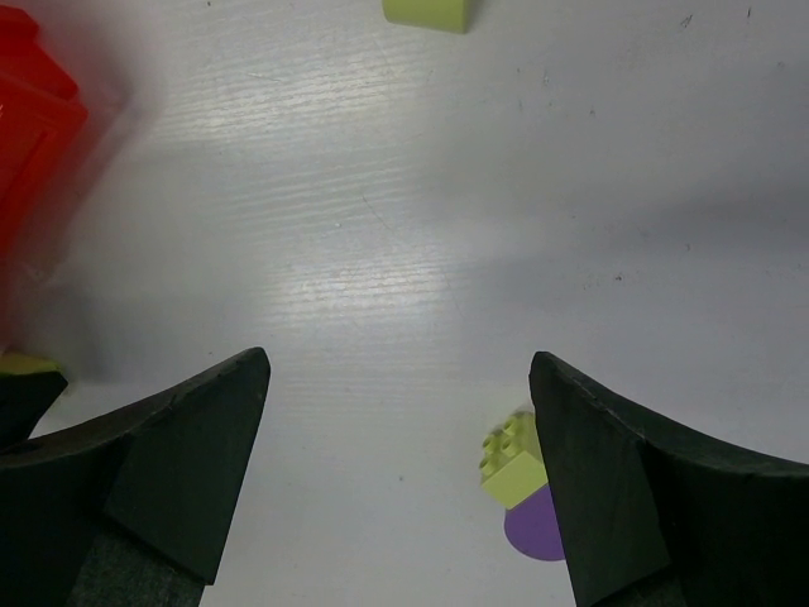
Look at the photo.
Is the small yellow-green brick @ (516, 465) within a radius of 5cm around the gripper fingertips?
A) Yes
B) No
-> B
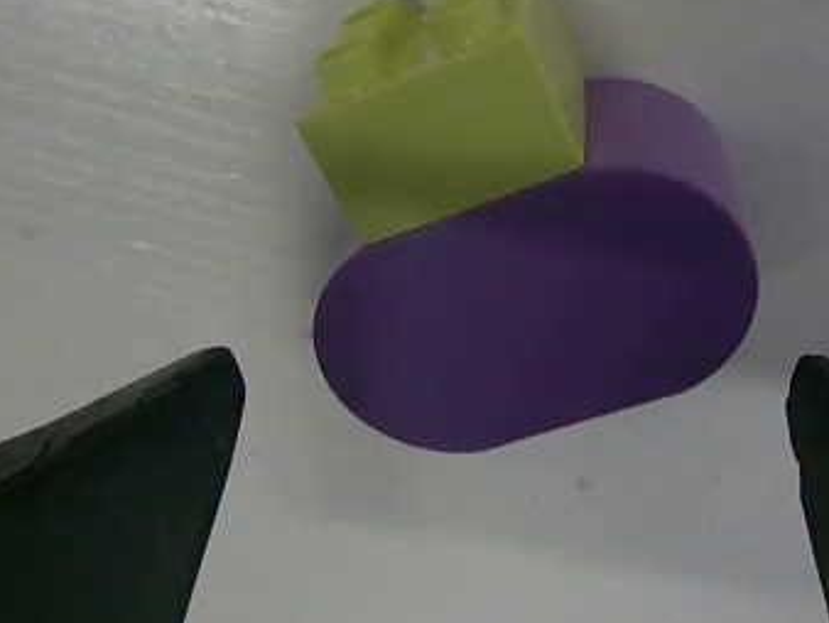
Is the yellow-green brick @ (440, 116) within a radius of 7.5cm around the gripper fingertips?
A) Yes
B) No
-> A
